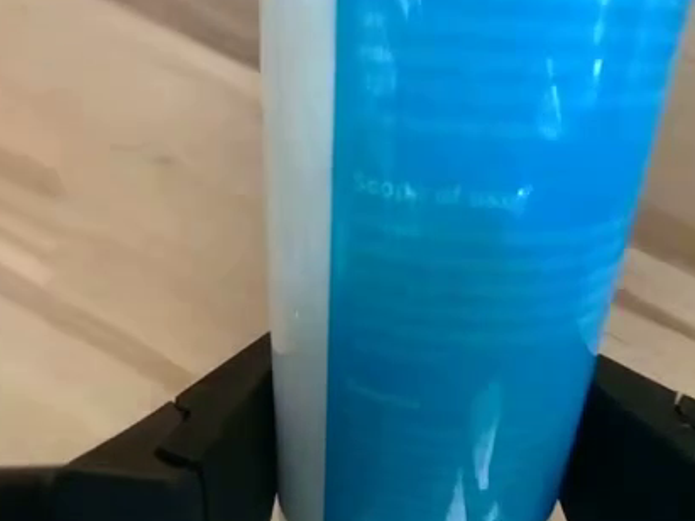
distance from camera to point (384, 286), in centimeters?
roughly 6.0 centimeters
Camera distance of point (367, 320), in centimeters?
roughly 6.2 centimeters
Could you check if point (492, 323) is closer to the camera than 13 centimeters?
yep
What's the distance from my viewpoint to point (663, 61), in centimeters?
roughly 5.5 centimeters
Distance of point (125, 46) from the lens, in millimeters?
roughly 129 millimeters
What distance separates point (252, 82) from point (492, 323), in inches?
roughly 3.4 inches
